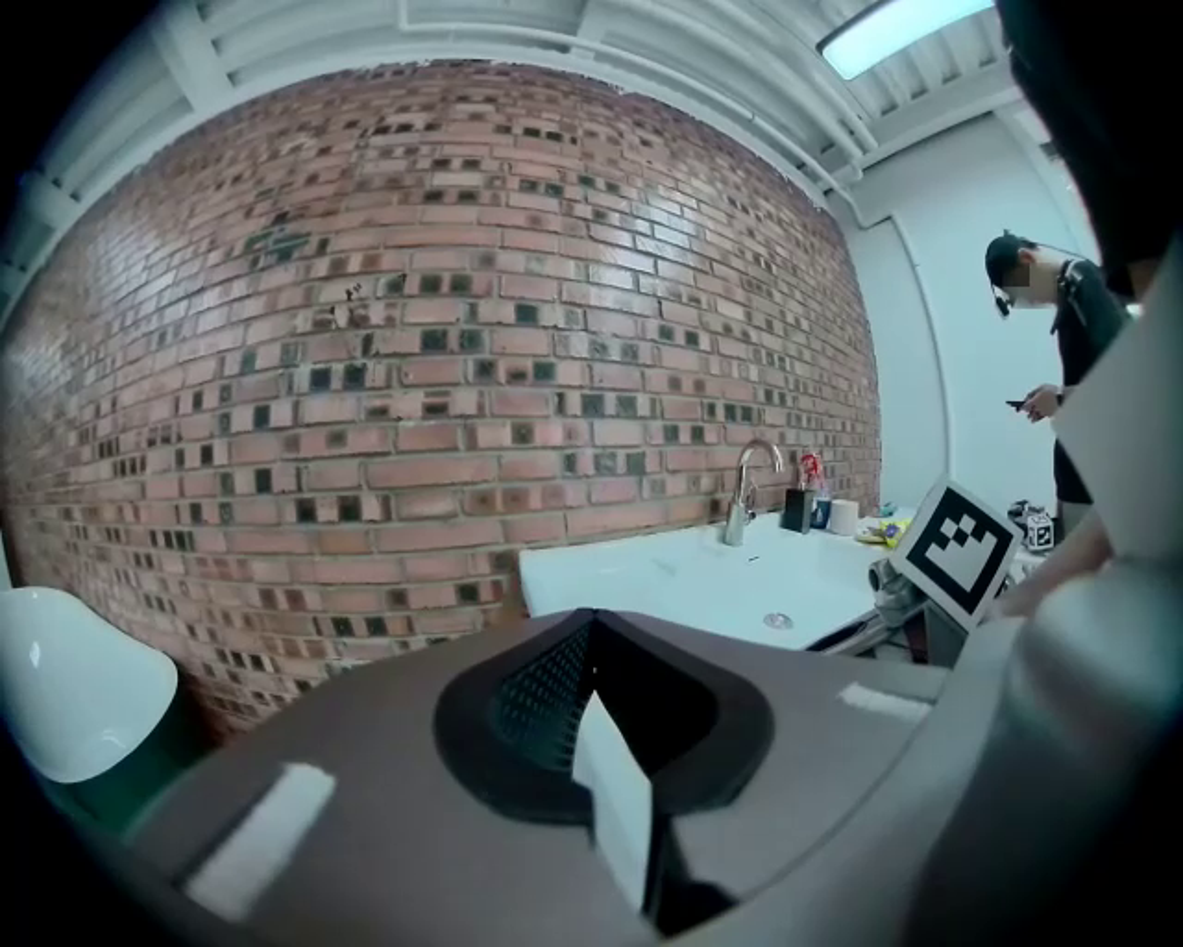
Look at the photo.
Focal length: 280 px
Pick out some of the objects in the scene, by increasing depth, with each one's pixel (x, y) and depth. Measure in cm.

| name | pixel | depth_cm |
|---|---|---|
| white sink | [780, 589] | 46.5 |
| silver faucet | [742, 502] | 62.1 |
| white cup | [843, 513] | 65.6 |

